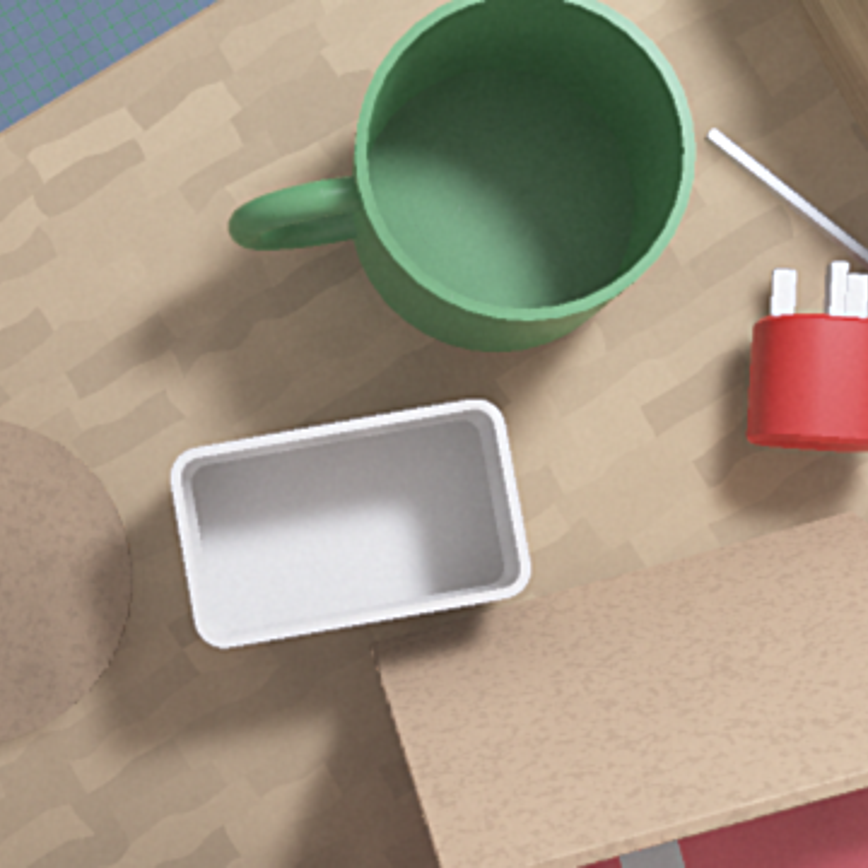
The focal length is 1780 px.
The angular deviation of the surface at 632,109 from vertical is 0 deg.
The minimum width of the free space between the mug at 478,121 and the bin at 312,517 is 2 centimetres.
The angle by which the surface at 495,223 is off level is 0 deg.
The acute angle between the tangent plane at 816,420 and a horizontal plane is 7 deg.
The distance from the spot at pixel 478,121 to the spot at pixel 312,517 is 13 centimetres.
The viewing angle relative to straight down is 5 deg.
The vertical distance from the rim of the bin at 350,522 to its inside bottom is 5 centimetres.
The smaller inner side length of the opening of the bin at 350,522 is 5 centimetres.
